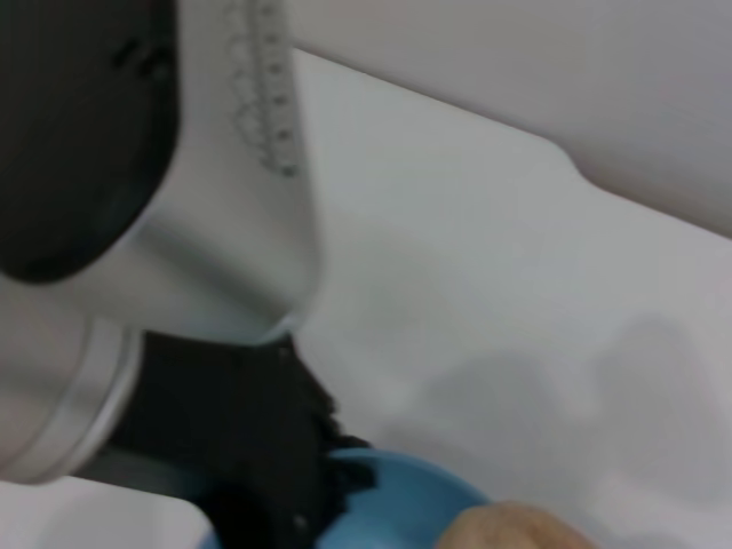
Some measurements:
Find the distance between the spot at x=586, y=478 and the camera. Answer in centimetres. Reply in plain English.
I'd say 36.0 centimetres.

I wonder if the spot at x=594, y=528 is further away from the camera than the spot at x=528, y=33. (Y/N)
N

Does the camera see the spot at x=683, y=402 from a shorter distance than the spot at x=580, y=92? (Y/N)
Y

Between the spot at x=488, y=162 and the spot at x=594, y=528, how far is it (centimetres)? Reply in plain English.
It comes to 26.4 centimetres.

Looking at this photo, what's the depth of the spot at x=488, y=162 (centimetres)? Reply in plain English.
Maybe 50.6 centimetres.

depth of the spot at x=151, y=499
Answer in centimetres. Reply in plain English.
The spot at x=151, y=499 sits about 42.1 centimetres away.

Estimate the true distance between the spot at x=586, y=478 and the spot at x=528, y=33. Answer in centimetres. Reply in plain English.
Roughly 26.2 centimetres in a straight line.

